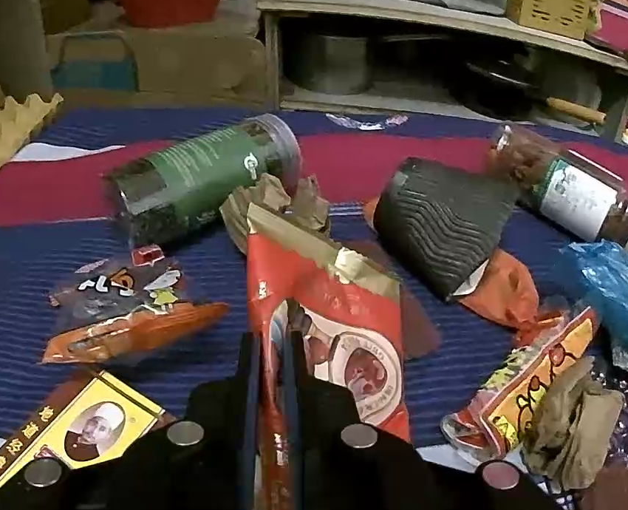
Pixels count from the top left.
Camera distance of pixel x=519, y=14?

Maybe 697 mm.

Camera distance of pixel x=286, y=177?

Maybe 310 mm.

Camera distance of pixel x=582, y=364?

Maybe 184 mm.

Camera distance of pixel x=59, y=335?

Maybe 174 mm.

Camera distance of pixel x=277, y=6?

Maybe 665 mm.

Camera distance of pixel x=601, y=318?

Maybe 213 mm.

